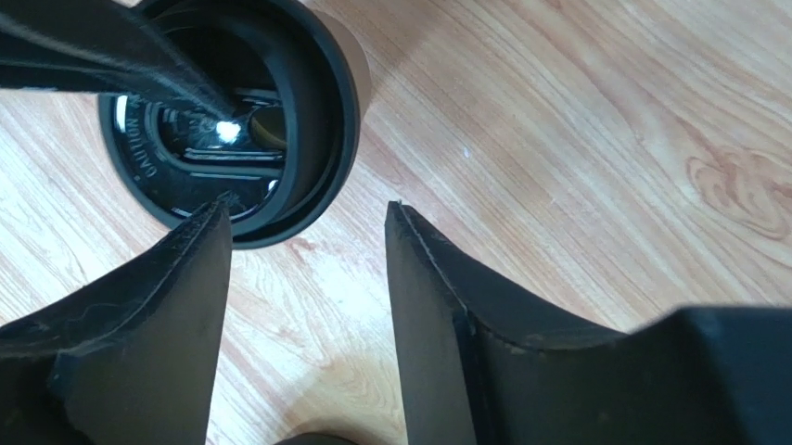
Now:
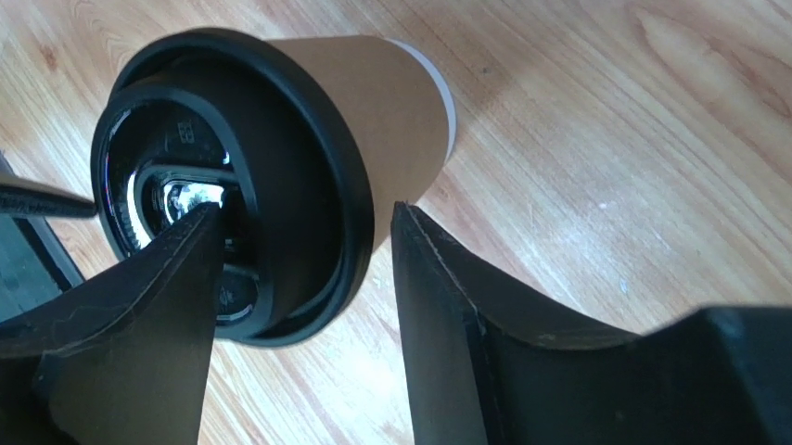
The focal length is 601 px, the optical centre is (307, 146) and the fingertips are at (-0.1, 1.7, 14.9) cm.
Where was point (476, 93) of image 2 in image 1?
[349, 13]
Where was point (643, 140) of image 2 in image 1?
[474, 38]
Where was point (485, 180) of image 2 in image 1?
[375, 102]
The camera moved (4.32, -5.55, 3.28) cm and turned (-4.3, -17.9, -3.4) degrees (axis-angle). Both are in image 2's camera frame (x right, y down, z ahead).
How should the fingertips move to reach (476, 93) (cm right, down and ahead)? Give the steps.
Same point in image 1: (349, 13)
Lens distortion: small
Without the rotation = (349, 13) rotated by (4.3, 17.9, 3.4) degrees = (562, -39)
Parallax in y = -39 - 93 = -132 px
Pixels from centre = -39 - 146 = -185 px
Depth = (focal length × move down - pixels from centre × move ahead) / parallax = (601 × (-5.55) - (-185) × 3.28) / (-132) = (-3335.55 - (-606.8)) / (-132) = -2728.75 / (-132) = 20.7 cm
Right of the camera = (x - centre x) × depth / focal length = (476 - 307) × 20.7 / 601 = 5.8 cm
Down from the camera = (y - centre y) × depth / focal length = (93 - 146) × 20.7 / 601 = -1.8 cm
From the fingertips = (right, down, depth) - fingertips = (5.8, -1.8, 20.7) - (-0.1, 1.7, 14.9) = (5.9, -3.5, 5.8) cm
Between the fingers? no
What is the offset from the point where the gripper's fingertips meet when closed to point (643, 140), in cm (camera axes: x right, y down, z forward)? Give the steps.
Same point in image 1: (474, 38)
Lens distortion: small
Without the rotation = (474, 38) rotated by (4.3, 17.9, 3.4) degrees = (718, -13)
Parallax in y = -13 - 140 = -153 px
Pixels from centre = -13 - 146 = -159 px
Depth = (focal length × move down - pixels from centre × move ahead) / parallax = (601 × (-5.55) - (-159) × 3.28) / (-153) = (-3335.55 - (-521.52)) / (-153) = -2814.03 / (-153) = 18.4 cm
Right of the camera = (x - centre x) × depth / focal length = (643 - 307) × 18.4 / 601 = 10.3 cm
Down from the camera = (y - centre y) × depth / focal length = (140 - 146) × 18.4 / 601 = -0.2 cm
From the fingertips = (right, down, depth) - fingertips = (10.3, -0.2, 18.4) - (-0.1, 1.7, 14.9) = (10.4, -1.9, 3.5) cm
Between the fingers? no
